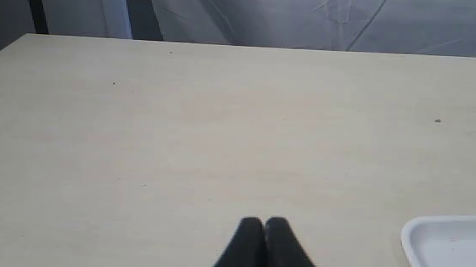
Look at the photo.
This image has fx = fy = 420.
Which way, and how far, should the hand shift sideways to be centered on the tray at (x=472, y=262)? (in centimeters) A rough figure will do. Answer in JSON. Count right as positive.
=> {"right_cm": 15}
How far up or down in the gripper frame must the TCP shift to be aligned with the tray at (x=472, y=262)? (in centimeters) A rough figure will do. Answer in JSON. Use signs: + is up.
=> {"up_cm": -12}
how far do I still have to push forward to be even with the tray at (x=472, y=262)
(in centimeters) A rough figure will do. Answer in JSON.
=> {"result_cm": 15}
